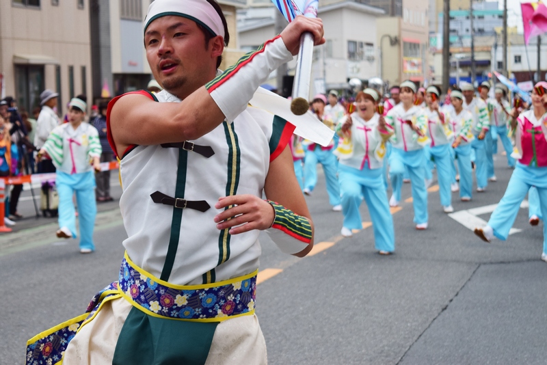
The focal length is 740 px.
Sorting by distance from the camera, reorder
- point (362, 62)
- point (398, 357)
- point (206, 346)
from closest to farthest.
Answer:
1. point (206, 346)
2. point (398, 357)
3. point (362, 62)

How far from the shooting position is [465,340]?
16.9ft

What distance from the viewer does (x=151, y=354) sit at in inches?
90.4

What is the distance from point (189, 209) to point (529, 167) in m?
6.46

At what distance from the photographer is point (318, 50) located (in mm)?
46969

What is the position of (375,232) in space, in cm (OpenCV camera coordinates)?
(114, 56, 833)

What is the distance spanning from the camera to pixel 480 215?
36.9 ft

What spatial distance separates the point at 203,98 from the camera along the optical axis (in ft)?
6.30

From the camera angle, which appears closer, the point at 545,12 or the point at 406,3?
the point at 545,12

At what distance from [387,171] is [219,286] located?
1461cm

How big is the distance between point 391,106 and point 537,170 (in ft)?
21.0

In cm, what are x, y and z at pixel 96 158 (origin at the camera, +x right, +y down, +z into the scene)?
(-213, -29, 897)

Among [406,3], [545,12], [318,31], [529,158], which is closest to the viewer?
[318,31]

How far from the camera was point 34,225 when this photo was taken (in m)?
11.1

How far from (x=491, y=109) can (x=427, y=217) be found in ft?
25.4

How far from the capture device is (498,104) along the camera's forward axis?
17.9 m

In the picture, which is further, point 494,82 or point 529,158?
point 494,82

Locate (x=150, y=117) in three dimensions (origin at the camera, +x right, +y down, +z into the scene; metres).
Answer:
(-0.34, -0.18, 2.06)

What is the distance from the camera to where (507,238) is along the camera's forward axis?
920cm

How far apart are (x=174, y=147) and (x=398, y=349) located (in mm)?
3230

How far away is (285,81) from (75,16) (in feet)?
41.5

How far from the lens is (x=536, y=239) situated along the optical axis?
358 inches

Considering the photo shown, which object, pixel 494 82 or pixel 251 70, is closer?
pixel 251 70
